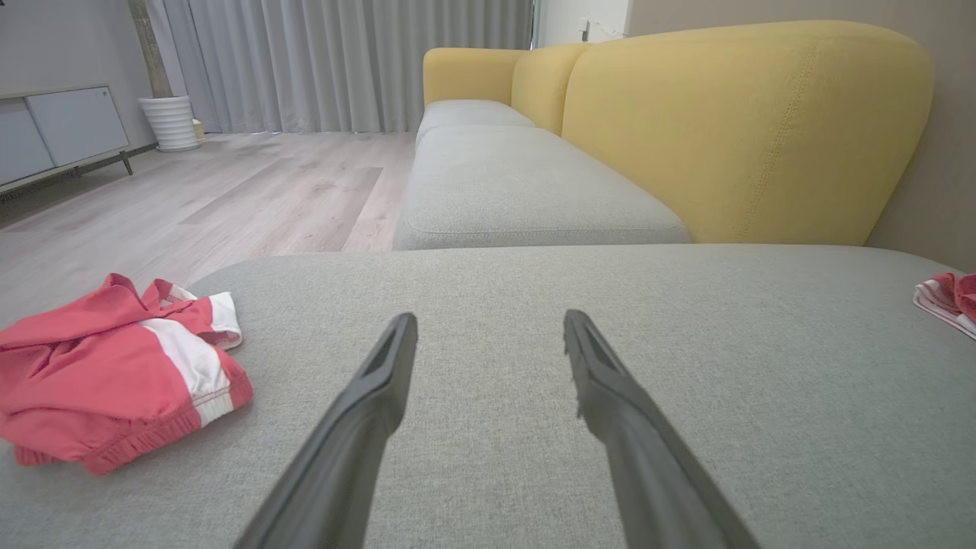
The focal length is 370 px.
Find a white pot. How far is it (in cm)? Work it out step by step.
Pixel: (172, 117)
Edge pixels: (151, 127), (191, 118)
Size in pixels = sqrt((191 - 151)**2 + (127 - 118)**2) = 41 px
Actual size ~ 28.3 cm
Distance = focal length * actual size / size in pixels = 370 * 28.3 / 41 = 255.4 cm
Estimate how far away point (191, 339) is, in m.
0.257
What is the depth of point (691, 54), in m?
0.774
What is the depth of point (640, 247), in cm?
50.6
